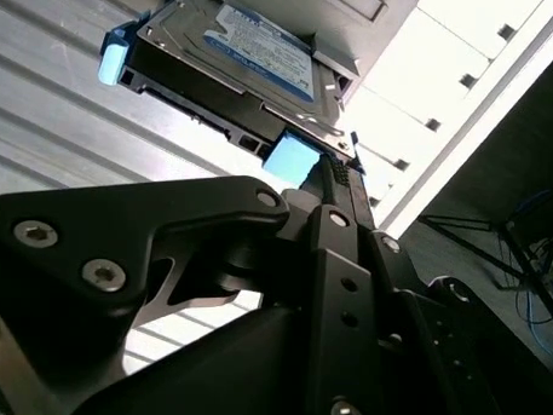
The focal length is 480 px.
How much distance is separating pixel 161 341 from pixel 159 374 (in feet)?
1.461

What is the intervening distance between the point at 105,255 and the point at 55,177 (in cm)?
35.1

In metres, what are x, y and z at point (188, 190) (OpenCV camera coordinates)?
(-0.019, -0.004, 0.102)

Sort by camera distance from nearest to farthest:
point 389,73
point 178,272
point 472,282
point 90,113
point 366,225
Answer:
point 178,272 < point 366,225 < point 389,73 < point 90,113 < point 472,282

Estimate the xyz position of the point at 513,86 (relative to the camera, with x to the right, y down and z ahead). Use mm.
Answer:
(172, -88, 340)

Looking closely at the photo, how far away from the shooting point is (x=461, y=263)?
146.5cm

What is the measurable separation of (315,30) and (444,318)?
26.5 centimetres

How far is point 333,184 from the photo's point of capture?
0.146 metres

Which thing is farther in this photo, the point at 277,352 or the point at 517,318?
the point at 517,318

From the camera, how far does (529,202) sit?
50.81 inches

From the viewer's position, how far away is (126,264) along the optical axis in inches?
3.05

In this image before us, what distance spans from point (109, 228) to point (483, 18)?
31.7cm

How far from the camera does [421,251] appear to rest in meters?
1.424

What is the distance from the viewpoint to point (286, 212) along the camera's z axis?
0.373ft

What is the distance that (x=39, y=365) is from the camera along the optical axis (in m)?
0.069

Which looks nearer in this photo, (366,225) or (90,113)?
(366,225)

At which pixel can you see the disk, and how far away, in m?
(235, 62), 0.211 m

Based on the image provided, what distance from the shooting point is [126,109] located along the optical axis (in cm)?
36.0
